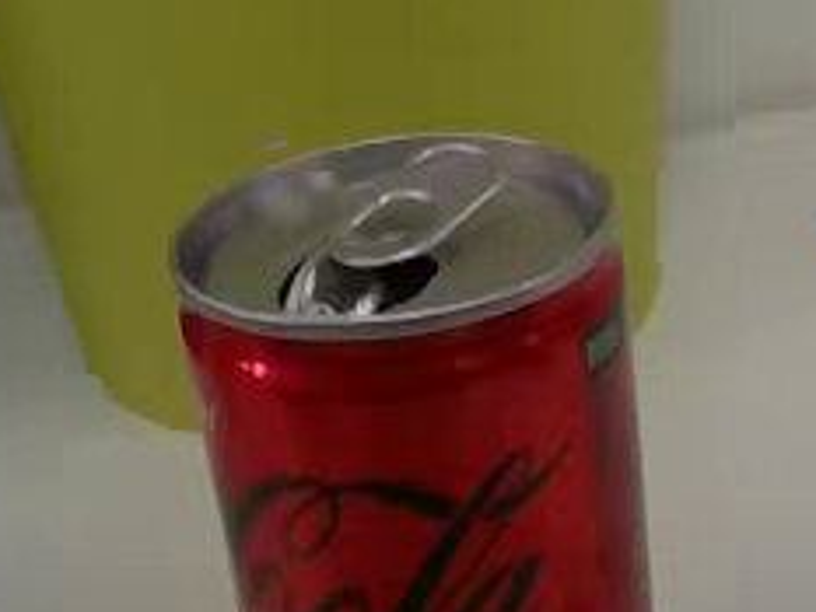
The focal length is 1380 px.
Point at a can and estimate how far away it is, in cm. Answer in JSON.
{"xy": [422, 417], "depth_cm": 13.9}
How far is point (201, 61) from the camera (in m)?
0.274
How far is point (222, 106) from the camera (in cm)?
27.9
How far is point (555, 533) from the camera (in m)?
0.149
